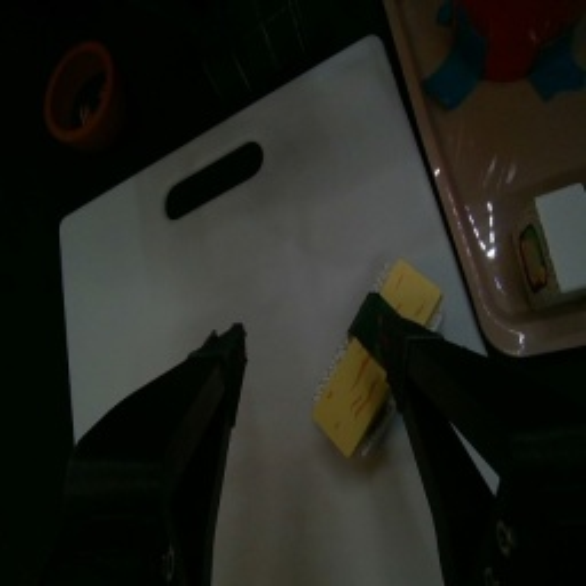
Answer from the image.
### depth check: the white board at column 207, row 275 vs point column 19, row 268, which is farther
Point column 19, row 268

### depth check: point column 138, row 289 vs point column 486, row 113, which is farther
Point column 138, row 289

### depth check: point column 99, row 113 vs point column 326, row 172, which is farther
Point column 99, row 113

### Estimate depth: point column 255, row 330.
Around 230 millimeters

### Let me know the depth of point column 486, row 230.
Around 202 millimeters

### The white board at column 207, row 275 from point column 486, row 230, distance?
Around 175 millimeters

